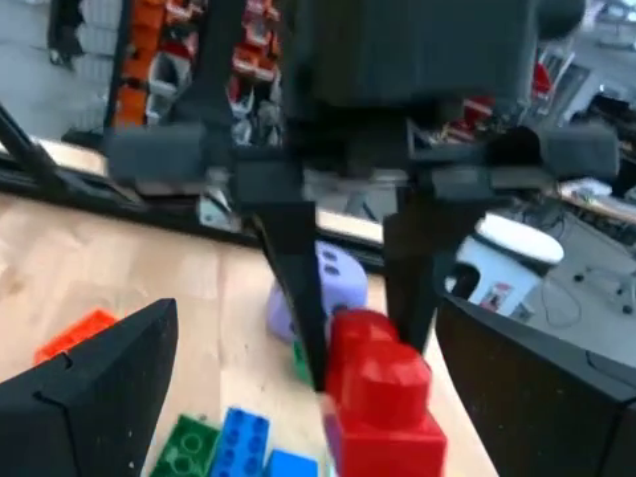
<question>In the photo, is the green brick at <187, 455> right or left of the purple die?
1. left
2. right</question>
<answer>1. left</answer>
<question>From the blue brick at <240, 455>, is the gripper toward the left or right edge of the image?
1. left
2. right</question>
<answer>2. right</answer>
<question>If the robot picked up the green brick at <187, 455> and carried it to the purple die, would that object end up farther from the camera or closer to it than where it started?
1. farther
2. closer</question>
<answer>1. farther</answer>
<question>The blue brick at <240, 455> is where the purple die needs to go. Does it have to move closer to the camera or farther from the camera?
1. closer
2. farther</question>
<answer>1. closer</answer>
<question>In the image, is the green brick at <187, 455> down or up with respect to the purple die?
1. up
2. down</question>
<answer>2. down</answer>
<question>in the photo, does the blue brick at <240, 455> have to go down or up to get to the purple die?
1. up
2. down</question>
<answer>1. up</answer>
